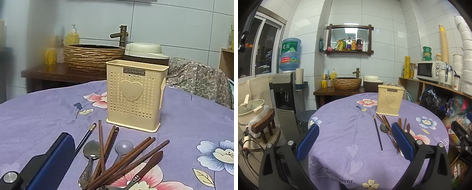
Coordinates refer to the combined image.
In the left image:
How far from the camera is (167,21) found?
1.382 meters

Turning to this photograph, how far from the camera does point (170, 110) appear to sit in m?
0.621

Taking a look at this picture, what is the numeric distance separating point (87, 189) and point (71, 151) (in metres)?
0.199

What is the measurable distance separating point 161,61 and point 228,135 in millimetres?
597

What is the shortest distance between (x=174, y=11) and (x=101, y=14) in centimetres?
52.9

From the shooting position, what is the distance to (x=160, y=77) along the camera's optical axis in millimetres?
443

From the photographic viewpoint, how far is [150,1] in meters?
1.357

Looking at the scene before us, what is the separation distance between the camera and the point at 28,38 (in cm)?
113.7

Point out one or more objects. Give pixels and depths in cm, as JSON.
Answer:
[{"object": "grey plastic spoon", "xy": [123, 147], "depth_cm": 39.7}]

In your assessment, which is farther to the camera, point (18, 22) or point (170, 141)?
point (18, 22)

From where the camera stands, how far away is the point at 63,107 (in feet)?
1.988

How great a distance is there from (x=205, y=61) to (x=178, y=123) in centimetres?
107.3

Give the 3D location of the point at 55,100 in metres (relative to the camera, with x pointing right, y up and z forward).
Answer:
(-0.204, -0.020, 0.655)

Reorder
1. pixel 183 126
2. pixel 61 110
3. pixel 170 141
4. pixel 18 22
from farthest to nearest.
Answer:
pixel 18 22 → pixel 61 110 → pixel 183 126 → pixel 170 141

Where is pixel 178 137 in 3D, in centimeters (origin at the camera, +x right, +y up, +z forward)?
(13.9, -10.1, 45.9)

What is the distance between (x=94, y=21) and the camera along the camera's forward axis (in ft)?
4.719

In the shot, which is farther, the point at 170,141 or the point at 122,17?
the point at 122,17

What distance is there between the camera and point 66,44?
4.681 feet
